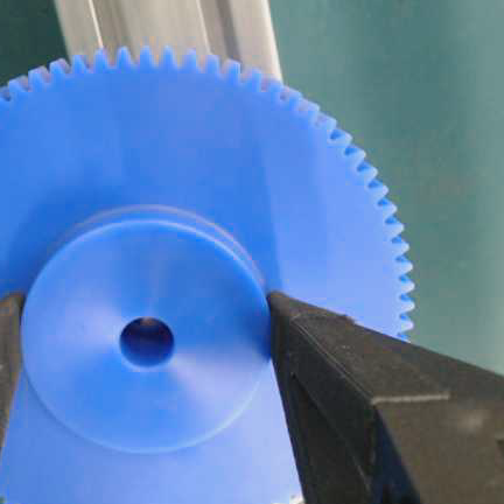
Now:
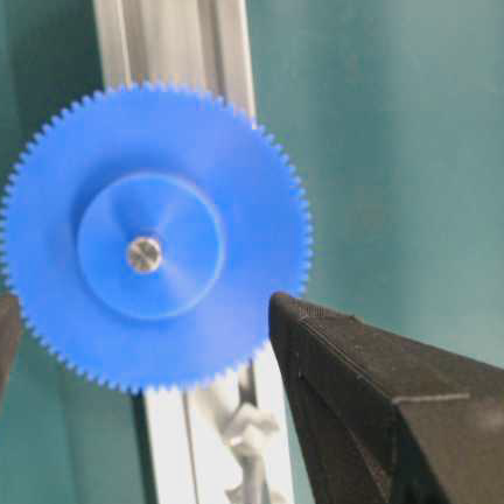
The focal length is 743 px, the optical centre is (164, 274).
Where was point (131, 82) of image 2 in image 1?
[101, 46]
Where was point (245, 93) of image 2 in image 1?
[265, 43]
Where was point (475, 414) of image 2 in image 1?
on the gripper
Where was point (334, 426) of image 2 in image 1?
on the gripper
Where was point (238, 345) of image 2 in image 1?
hidden
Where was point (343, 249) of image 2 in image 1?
[414, 234]
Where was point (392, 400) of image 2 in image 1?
on the gripper
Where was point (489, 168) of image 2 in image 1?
out of view
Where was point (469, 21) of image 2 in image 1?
out of view
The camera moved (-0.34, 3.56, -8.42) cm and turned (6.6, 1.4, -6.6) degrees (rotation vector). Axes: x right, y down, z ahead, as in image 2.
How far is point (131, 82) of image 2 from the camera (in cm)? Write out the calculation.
Same point in image 1: (101, 46)
Lens distortion: small
Corrected for the turn = (101, 46) rotated by (-6.6, -1.4, 6.6) degrees = (106, 130)
Disparity in y = 130 − 82 = 48 px
Pixels from centre = 130 − 274 = -144 px
Depth = (focal length × move down − pixels from centre × move ahead) ÷ disparity = (743 × 3.56 − (-144) × (-8.42)) ÷ 48 = (2645.08 − 1212.48) ÷ 48 = 1432.6 ÷ 48 = 29.8 cm
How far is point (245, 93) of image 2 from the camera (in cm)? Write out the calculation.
Same point in image 1: (265, 43)
Lens distortion: small
Corrected for the turn = (265, 43) rotated by (-6.6, -1.4, 6.6) degrees = (264, 146)
Disparity in y = 146 − 93 = 53 px
Pixels from centre = 146 − 274 = -128 px
Depth = (focal length × move down − pixels from centre × move ahead) ÷ disparity = (743 × 3.56 − (-128) × (-8.42)) ÷ 53 = (2645.08 − 1077.76) ÷ 53 = 1567.32 ÷ 53 = 29.6 cm
